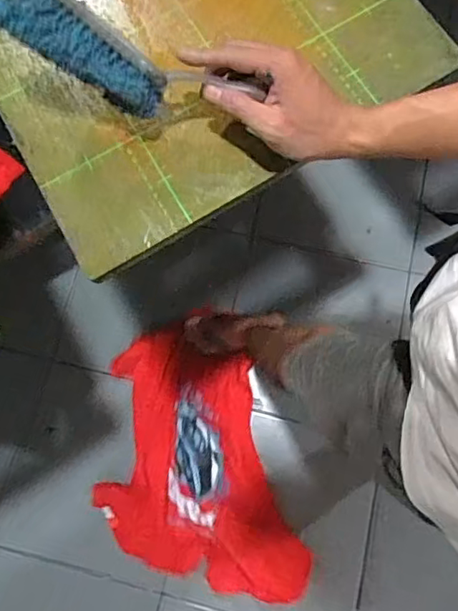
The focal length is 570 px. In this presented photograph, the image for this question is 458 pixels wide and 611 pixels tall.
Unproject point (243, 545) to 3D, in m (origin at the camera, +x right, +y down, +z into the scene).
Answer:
(0.034, 0.498, 1.312)

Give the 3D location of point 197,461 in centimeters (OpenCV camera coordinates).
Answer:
(-6.6, 33.2, 133.2)

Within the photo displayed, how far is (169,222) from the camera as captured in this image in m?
0.492

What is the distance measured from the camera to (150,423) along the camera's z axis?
4.539 feet

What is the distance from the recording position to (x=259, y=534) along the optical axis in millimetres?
1321

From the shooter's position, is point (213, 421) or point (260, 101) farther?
point (213, 421)

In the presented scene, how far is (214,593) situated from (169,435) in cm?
33.2

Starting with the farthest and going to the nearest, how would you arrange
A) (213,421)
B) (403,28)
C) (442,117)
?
(213,421)
(403,28)
(442,117)

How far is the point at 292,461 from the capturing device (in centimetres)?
136.0

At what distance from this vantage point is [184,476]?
4.401ft

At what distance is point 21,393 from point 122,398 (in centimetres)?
23.2

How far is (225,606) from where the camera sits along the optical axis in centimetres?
134.8

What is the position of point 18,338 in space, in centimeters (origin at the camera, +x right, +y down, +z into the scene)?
(-48.1, 6.6, 137.2)

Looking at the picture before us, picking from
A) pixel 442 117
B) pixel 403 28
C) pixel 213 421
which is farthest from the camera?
pixel 213 421

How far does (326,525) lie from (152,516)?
378 mm

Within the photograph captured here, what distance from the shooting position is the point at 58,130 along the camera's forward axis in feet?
1.691

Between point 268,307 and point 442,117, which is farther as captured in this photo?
point 268,307

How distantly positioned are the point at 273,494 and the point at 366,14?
1083mm

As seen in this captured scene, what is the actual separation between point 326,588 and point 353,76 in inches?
44.44

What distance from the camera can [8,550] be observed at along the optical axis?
139.0 centimetres

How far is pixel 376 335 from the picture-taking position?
1.419 meters

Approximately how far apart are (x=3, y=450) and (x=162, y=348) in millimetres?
425

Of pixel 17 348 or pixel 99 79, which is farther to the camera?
pixel 17 348
